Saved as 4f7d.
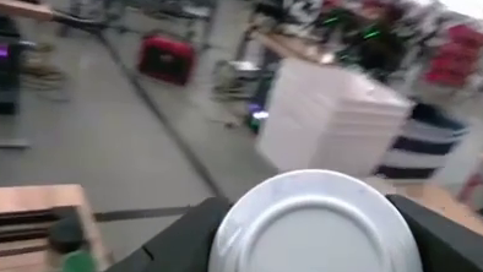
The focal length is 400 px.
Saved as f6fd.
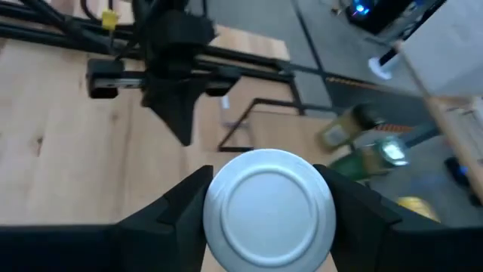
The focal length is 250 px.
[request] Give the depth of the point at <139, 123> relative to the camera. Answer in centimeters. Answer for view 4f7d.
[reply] about 317cm
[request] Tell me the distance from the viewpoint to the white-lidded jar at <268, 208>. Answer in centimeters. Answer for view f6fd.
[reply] about 8cm
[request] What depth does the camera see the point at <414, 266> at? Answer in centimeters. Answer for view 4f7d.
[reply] about 8cm
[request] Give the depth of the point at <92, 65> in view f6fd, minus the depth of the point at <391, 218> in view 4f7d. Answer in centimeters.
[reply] 16cm
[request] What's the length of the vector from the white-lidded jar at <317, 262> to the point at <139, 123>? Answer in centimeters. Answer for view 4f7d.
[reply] about 319cm
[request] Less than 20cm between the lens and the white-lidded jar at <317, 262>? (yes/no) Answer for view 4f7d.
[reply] yes
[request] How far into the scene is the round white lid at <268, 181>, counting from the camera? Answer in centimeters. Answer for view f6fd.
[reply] about 8cm
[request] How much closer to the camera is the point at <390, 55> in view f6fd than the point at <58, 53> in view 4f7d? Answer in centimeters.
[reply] 143cm
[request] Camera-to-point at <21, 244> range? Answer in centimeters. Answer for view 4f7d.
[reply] about 81cm
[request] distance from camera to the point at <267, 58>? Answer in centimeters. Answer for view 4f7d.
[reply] about 365cm
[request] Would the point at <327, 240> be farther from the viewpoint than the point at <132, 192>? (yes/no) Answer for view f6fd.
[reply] no
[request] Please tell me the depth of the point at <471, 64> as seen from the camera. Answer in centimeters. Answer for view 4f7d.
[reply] about 398cm
